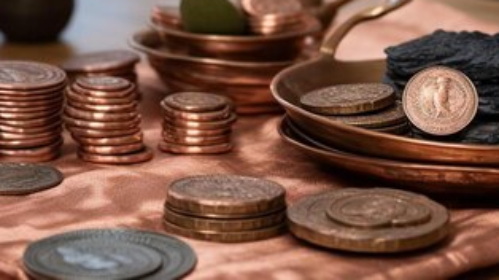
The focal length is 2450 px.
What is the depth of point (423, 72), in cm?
83.6
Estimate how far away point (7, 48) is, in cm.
112.2
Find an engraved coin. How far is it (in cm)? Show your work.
Pixel: (369, 220)
Opposite edges: (286, 217), (447, 223)
Apparent size = sqrt((447 - 286)^2 + (223 - 217)^2) = 161 px
True size: about 5.1 cm
Depth = focal length * true size / apparent size = 2450 * 5.1 / 161 = 77.6 cm
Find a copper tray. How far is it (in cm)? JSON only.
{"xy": [431, 148], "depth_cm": 80.9}
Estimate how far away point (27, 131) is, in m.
0.873
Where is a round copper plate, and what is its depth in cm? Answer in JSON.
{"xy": [469, 172], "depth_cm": 80.7}
